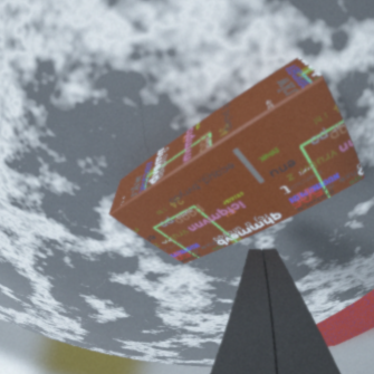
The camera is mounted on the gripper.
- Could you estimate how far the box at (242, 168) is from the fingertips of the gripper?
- 51 mm.
